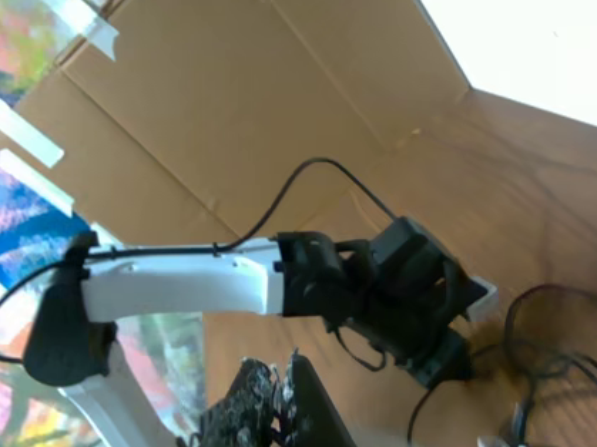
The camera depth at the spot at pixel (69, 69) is 0.86 metres.
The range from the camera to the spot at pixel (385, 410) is 0.61 metres.
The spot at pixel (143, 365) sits 1.20 metres from the camera.
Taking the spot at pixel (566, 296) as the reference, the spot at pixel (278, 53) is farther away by 0.36 metres.
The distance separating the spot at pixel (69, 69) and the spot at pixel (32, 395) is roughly 0.86 metres.
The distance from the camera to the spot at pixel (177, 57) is 0.89 metres.
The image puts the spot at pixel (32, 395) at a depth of 1.17 metres.
